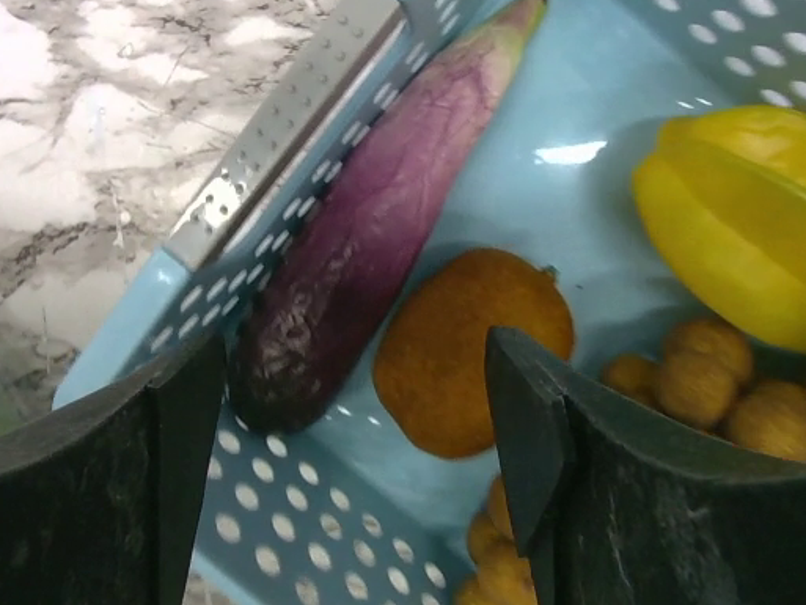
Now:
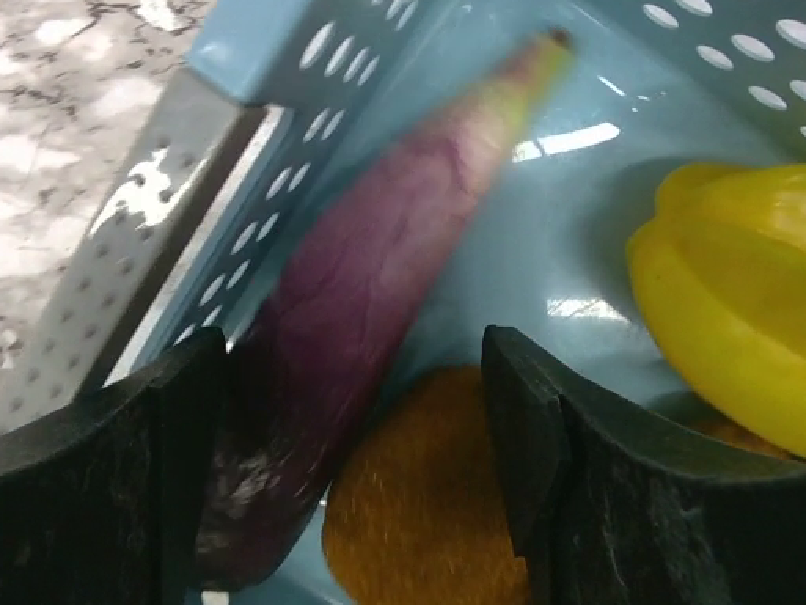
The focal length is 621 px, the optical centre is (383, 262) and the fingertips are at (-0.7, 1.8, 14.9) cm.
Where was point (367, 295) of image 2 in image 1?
[423, 183]
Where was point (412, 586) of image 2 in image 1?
[432, 401]
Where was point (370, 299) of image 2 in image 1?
[424, 186]
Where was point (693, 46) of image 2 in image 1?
[686, 25]
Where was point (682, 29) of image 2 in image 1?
[679, 10]
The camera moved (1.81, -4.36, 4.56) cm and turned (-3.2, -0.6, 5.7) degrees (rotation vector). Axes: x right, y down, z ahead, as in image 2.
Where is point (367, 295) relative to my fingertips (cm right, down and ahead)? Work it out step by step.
Match in image 1: (423, 183)
Lens distortion: small
Without the rotation = (423, 183) rotated by (3.2, 0.6, -5.7) degrees = (420, 143)
Shift in y = 143 - 295 = -152 px
Pixels from centre = 143 - 262 = -119 px
Depth = (focal length * move down - pixels from centre * move ahead) / shift = (621 * (-4.36) - (-119) * 4.56) / (-152) = (-2707.56 - (-542.64)) / (-152) = -2164.92 / (-152) = 14.2 cm
Right of the camera = (x - centre x) * depth / focal length = (367 - 383) * 14.2 / 621 = -0.4 cm
Down from the camera = (y - centre y) * depth / focal length = (295 - 262) * 14.2 / 621 = 0.8 cm
Offset = (right, down, depth) - fingertips = (-0.4, 0.8, 14.2) - (-0.7, 1.8, 14.9) = (0.3, -1.0, -0.7) cm
Between the fingers? maybe
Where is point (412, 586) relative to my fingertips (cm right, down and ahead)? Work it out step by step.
Match in image 1: (432, 401)
Lens distortion: small
Without the rotation = (432, 401) rotated by (3.2, 0.6, -5.7) degrees = (450, 359)
Shift in y = 359 - 586 = -227 px
Pixels from centre = 359 - 262 = 97 px
Depth = (focal length * move down - pixels from centre * move ahead) / shift = (621 * (-4.36) - 97 * 4.56) / (-227) = (-2707.56 - 442.32) / (-227) = -3149.88 / (-227) = 13.9 cm
Right of the camera = (x - centre x) * depth / focal length = (412 - 383) * 13.9 / 621 = 0.6 cm
Down from the camera = (y - centre y) * depth / focal length = (586 - 262) * 13.9 / 621 = 7.3 cm
Offset = (right, down, depth) - fingertips = (0.6, 7.3, 13.9) - (-0.7, 1.8, 14.9) = (1.3, 5.5, -1.0) cm
Between the fingers? no
